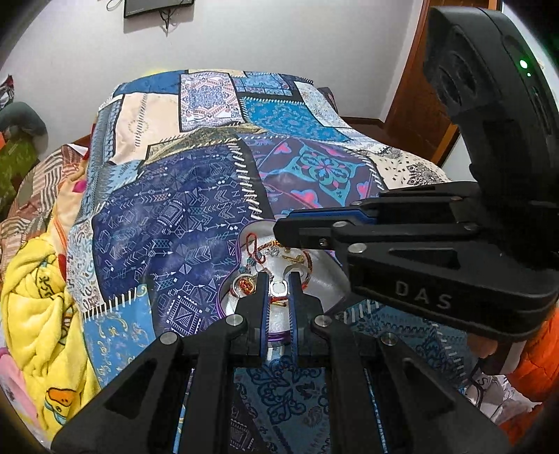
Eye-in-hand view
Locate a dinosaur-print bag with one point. No dinosaur-print bag in view, so I can't say.
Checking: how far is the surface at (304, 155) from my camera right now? Its depth is about 287 mm.
